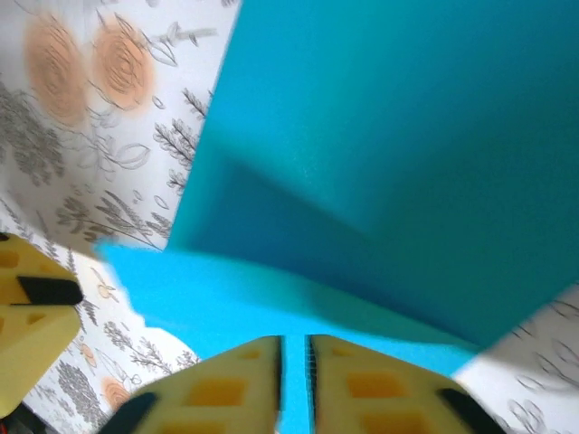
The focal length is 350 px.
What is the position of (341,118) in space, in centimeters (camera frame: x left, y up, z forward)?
(-1.2, 2.4, 8.5)

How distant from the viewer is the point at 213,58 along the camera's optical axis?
0.101m

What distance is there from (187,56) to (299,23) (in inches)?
1.54

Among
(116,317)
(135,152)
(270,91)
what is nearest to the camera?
(270,91)

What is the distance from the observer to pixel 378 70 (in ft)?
0.257

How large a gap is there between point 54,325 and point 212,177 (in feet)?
0.297

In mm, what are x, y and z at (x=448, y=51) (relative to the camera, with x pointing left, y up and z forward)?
(-32, 34, 71)

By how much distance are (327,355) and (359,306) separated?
0.027 metres

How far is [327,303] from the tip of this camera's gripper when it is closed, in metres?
0.018

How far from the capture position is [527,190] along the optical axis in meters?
0.073

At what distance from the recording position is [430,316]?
0.298 ft

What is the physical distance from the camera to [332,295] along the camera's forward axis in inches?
4.08

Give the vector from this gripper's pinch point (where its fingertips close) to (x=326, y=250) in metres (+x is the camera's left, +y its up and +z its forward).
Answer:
(-0.008, 0.026, 0.006)

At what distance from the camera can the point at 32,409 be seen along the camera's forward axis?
339 mm

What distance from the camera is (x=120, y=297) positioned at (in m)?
0.175

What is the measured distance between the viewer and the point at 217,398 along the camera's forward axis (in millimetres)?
71

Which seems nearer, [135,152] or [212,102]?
[212,102]

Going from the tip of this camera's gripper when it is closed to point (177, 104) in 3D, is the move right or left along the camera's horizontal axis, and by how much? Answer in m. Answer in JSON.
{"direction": "left", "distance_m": 0.038}

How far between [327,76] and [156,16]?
2.37 inches

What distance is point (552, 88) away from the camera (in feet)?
0.214

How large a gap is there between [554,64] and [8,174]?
0.790 feet

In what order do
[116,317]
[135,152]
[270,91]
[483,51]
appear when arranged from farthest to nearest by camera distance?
[116,317], [135,152], [270,91], [483,51]

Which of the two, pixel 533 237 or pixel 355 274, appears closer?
pixel 533 237

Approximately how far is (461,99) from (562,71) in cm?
1.7

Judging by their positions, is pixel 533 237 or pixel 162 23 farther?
pixel 162 23

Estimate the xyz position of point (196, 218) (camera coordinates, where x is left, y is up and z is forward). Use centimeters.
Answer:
(3.3, -0.1, 12.2)

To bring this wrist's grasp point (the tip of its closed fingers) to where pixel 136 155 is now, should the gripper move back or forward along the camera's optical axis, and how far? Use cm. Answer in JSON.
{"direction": "forward", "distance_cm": 3.9}
